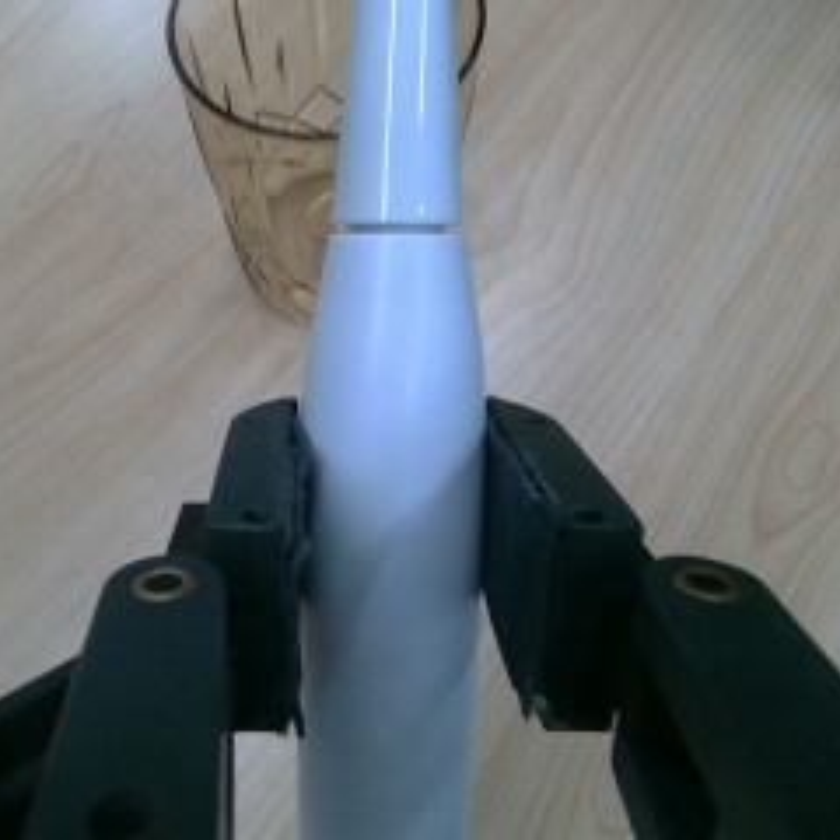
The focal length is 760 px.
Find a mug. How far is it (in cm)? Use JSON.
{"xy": [274, 176], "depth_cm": 18.5}
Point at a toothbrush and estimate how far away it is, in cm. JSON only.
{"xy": [393, 435], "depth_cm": 9.1}
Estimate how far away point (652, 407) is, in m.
0.247
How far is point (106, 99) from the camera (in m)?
0.306
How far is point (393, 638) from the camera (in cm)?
9.6
